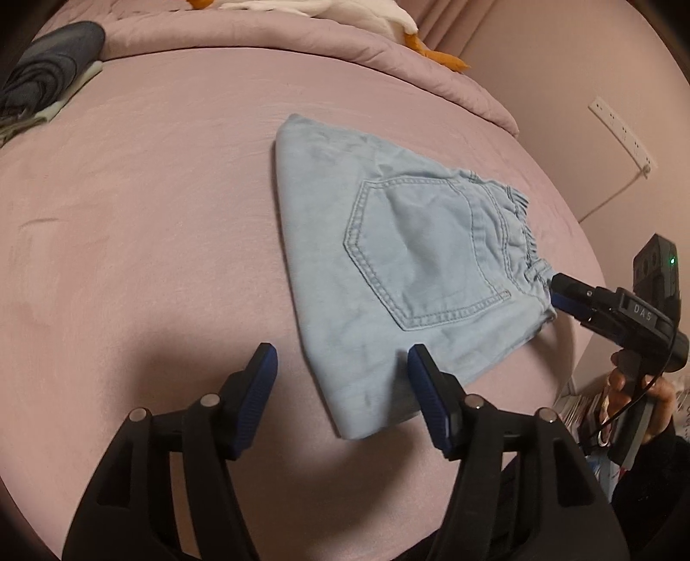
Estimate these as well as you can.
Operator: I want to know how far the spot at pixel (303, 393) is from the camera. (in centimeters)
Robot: 10.8
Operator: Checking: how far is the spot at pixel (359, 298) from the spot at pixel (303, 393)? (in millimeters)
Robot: 53
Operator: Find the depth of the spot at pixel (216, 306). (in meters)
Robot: 0.112
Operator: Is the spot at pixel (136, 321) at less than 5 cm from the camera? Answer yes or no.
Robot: no
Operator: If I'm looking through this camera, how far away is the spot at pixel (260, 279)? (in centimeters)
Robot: 12.7
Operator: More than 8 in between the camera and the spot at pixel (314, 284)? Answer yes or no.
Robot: no
